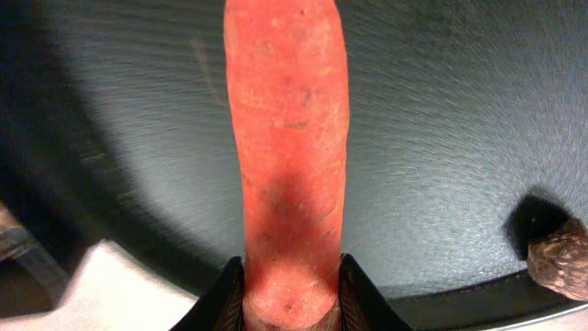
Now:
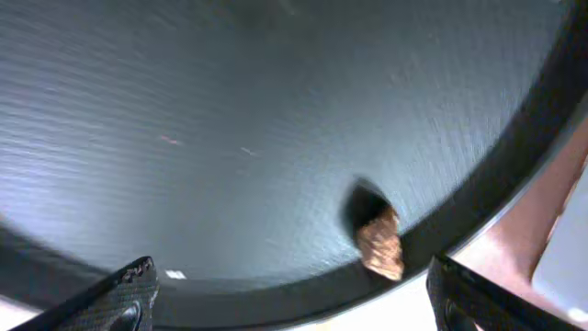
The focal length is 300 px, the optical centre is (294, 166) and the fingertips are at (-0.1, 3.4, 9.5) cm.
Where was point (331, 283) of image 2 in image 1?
[487, 296]
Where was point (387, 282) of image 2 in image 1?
[565, 300]
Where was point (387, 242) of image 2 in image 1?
[576, 263]
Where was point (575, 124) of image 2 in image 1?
out of view
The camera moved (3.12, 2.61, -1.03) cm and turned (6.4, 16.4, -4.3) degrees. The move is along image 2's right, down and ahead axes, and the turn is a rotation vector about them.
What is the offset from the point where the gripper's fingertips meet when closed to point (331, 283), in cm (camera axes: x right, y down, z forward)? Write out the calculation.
Match in image 1: (487, 296)
Lens distortion: small
With the camera's turn undone = (487, 296) rotated by (-6.4, -16.4, 4.3) degrees = (379, 329)
Disparity in x = 379 − 331 = 48 px
Pixels from centre = 379 − 294 = 85 px
Depth = (focal length × move right − pixels from centre × move ahead) / disparity = (300 × 3.12 − 85 × (-1.03)) / 48 = (936 − (-87.55)) / 48 = 1023.55 / 48 = 21.3 cm
Right of the camera = (x − centre x) × depth / focal length = (331 − 294) × 21.3 / 300 = 2.6 cm
Down from the camera = (y − centre y) × depth / focal length = (283 − 166) × 21.3 / 300 = 8.3 cm
Offset = (right, down, depth) − fingertips = (2.6, 8.3, 21.3) − (-0.1, 3.4, 9.5) = (2.7, 4.9, 11.8) cm
Between the fingers? no
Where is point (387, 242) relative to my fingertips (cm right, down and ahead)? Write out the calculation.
Match in image 1: (576, 263)
Lens distortion: small
With the camera's turn undone = (576, 263) rotated by (-6.4, -16.4, 4.3) degrees = (446, 295)
Disparity in x = 446 − 387 = 59 px
Pixels from centre = 446 − 294 = 152 px
Depth = (focal length × move right − pixels from centre × move ahead) / disparity = (300 × 3.12 − 152 × (-1.03)) / 59 = (936 − (-156.56)) / 59 = 1092.56 / 59 = 18.5 cm
Right of the camera = (x − centre x) × depth / focal length = (387 − 294) × 18.5 / 300 = 5.7 cm
Down from the camera = (y − centre y) × depth / focal length = (242 − 166) × 18.5 / 300 = 4.7 cm
Offset = (right, down, depth) − fingertips = (5.7, 4.7, 18.5) − (-0.1, 3.4, 9.5) = (5.8, 1.3, 9.0) cm
Between the fingers? no
